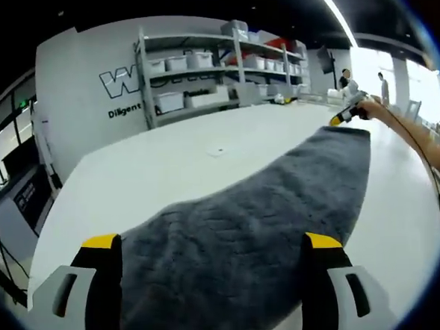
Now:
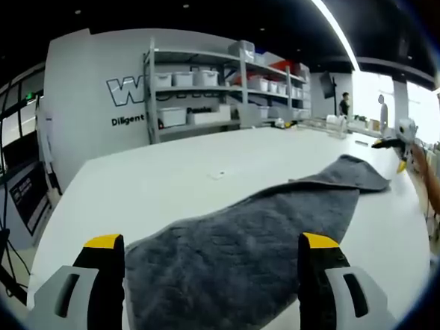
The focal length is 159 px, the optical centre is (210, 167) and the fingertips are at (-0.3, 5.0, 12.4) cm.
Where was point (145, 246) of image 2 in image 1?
[135, 236]
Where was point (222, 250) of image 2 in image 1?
[220, 236]
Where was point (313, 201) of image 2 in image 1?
[323, 174]
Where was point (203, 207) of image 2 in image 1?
[203, 188]
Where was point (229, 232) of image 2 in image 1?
[229, 214]
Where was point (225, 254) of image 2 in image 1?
[225, 241]
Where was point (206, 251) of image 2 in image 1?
[202, 239]
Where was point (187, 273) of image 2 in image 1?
[178, 266]
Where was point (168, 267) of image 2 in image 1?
[158, 260]
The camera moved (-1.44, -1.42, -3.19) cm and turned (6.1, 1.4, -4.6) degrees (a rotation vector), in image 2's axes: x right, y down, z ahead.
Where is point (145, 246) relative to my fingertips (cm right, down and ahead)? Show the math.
In image 1: (135, 236)
Lens distortion: too large to triangulate
Depth by eye: about 18.6 cm
Right of the camera: about -8.9 cm
Down from the camera: about 10.9 cm
Offset = (right, down, depth) - fingertips = (-8.9, 10.9, 18.6) - (-0.3, 5.0, 12.4) = (-8.6, 5.9, 6.2) cm
Would the fingertips close on that exact spot? no
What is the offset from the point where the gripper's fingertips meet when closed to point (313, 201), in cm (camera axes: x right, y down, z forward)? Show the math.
In image 1: (323, 174)
Lens distortion: too large to triangulate
Depth by eye: about 25.3 cm
Right of the camera: about 19.7 cm
Down from the camera: about 6.5 cm
Offset = (right, down, depth) - fingertips = (19.7, 6.5, 25.3) - (-0.3, 5.0, 12.4) = (20.0, 1.5, 12.9) cm
Would the fingertips close on that exact spot? no
